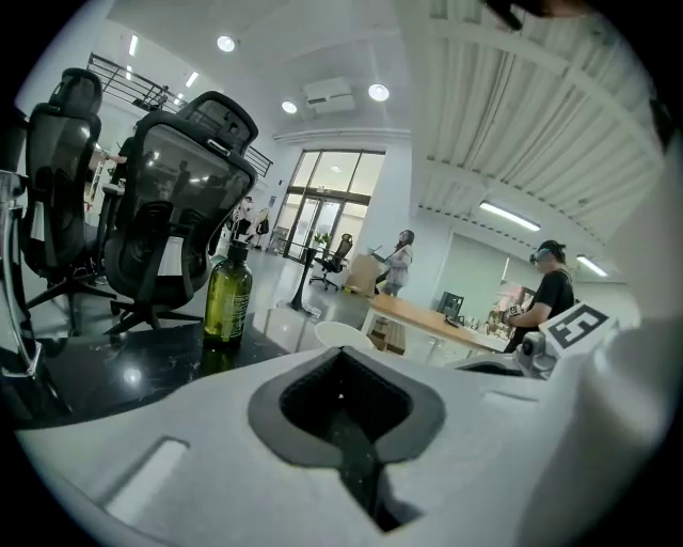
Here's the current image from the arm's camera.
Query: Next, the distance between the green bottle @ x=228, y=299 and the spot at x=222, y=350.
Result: 0.08 m
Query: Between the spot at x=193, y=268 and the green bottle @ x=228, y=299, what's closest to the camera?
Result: The green bottle @ x=228, y=299
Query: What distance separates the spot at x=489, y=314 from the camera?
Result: 3.36 m
